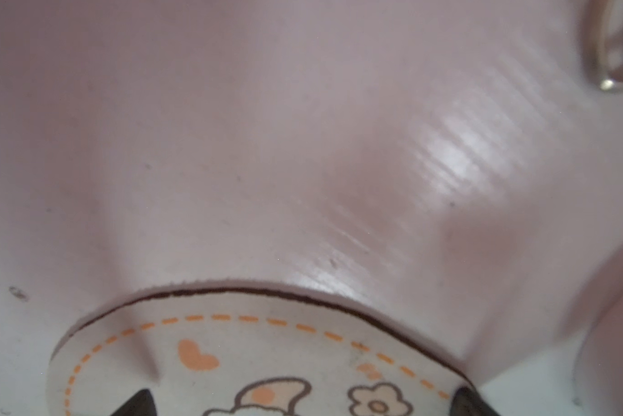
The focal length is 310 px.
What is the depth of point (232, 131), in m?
0.063
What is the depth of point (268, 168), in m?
0.065
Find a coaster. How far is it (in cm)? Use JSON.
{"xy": [304, 407], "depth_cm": 10.3}
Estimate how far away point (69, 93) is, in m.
0.062
